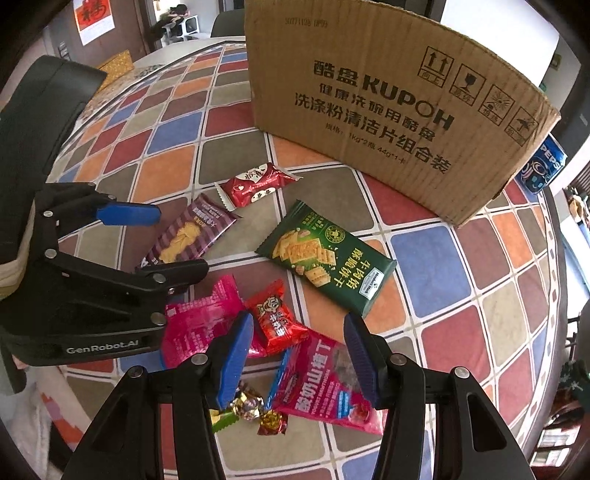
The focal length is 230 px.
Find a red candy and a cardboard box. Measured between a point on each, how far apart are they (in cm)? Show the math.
Red candy: at (278, 321), depth: about 12.6 cm
Cardboard box: at (387, 111), depth: about 12.5 cm
Gap in the image plane: about 15.4 cm
Depth gap = 12.6 - 12.5 = 0.1 cm
Straight-line distance = sqrt(gap in the image plane^2 + depth gap^2) = sqrt(15.4^2 + 0.1^2) = 15.4 cm
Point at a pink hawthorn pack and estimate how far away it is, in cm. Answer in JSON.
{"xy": [324, 383], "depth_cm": 11.2}
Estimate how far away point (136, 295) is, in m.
0.086
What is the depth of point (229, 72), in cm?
30.2
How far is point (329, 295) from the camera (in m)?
0.140
